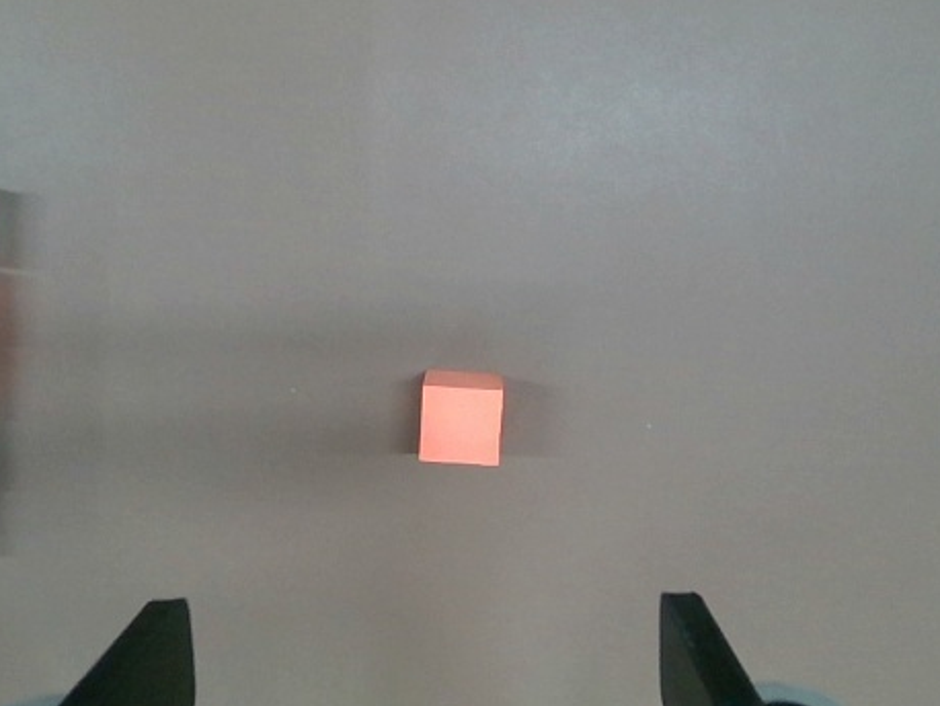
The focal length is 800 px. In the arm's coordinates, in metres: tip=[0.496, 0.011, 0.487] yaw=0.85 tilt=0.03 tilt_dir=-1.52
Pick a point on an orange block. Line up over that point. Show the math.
Orange block: pixel (462, 401)
Spot straight below the gripper: (473, 311)
Error right in the picture ≈ -0.007 m
Error up in the picture ≈ -0.061 m
Picture right, in the arm's axes = (cos(yaw), sin(yaw)) = (cos(0.85), sin(0.85)) = (0.660, 0.751)
Picture up, in the arm's axes = (-sin(yaw), cos(yaw)) = (-0.751, 0.660)
Move = error right × picture right + error up × picture up = -0.007 × (0.660, 0.751) + (-0.061) × (-0.751, 0.660) = (0.041, -0.046) m
Target = tip + move = (0.496, 0.011) + (0.041, -0.046) = (0.537, -0.035) m
Length of the move = √(0.041² + (-0.046)²) = 0.062 m
Lined up before moving (within 0.02 m)? 0.062 ≥ 0.02, so no
